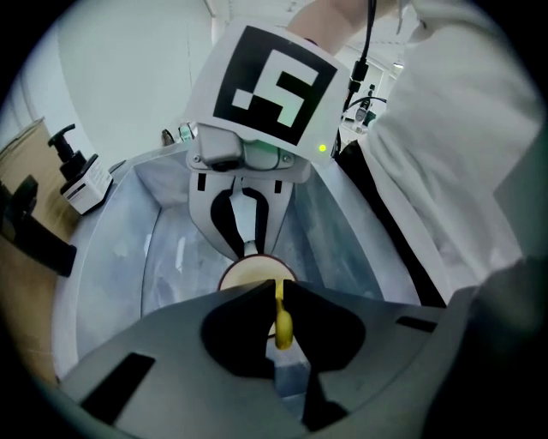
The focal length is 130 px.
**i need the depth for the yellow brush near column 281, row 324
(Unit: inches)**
2.3 in.

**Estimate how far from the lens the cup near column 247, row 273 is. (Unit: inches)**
4.8 in.

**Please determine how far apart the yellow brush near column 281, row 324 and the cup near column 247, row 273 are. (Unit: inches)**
2.8 in.

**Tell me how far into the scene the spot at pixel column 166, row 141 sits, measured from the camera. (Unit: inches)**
27.1 in.

